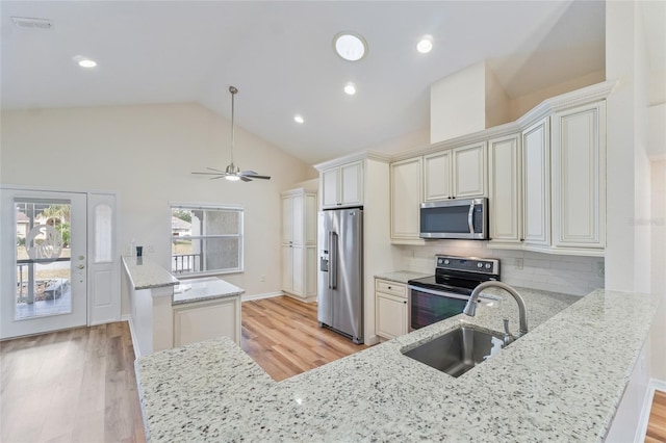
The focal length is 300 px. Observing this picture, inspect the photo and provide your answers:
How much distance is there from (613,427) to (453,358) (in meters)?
0.61

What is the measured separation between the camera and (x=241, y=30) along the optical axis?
341cm

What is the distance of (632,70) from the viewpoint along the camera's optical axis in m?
1.95

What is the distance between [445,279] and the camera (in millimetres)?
3305

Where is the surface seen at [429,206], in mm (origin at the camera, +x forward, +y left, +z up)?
(3389, -1092, 171)

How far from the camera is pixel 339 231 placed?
3889 mm

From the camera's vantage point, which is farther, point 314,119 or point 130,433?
point 314,119

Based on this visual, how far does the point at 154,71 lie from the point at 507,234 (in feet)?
14.7

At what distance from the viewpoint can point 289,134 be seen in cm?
554

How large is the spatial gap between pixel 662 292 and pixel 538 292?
3.51 ft

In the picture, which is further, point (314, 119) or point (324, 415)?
point (314, 119)

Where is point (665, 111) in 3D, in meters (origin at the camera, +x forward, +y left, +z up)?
(2.44, -2.72, 0.90)

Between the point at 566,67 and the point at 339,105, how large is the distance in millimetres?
2549

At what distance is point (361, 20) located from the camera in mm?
2896

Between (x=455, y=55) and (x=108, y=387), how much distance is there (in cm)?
461

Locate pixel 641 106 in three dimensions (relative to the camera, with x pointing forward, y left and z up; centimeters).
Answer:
(217, -224, 83)

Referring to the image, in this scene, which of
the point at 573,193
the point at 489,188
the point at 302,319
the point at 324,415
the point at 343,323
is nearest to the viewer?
the point at 324,415

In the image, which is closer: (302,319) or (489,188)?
(489,188)

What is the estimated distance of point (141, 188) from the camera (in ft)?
15.7

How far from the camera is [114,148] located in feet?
15.0

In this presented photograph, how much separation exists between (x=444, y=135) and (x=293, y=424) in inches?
131

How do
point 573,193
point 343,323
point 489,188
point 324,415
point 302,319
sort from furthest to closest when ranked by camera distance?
point 302,319
point 343,323
point 489,188
point 573,193
point 324,415

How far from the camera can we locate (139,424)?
2268mm
